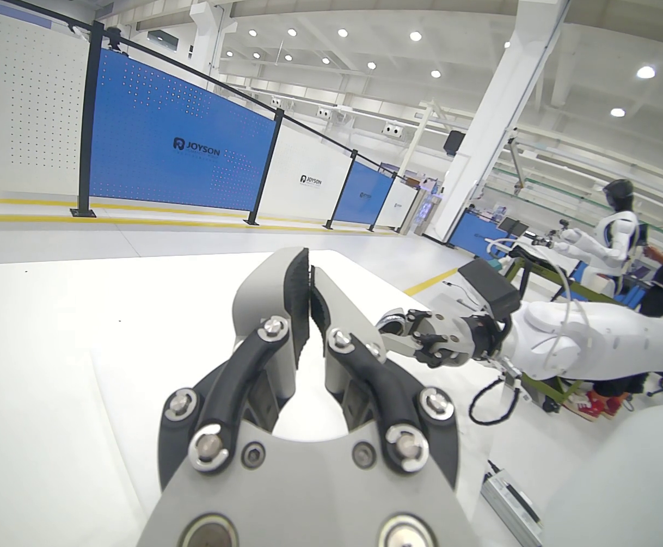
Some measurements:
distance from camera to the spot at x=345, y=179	147.6 inches
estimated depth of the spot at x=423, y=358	13.0 inches
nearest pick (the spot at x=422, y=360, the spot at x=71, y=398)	the spot at x=71, y=398
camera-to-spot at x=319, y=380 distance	14.1 inches
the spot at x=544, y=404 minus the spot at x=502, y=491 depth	31.2 inches
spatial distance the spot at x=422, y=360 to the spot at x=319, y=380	5.5 inches
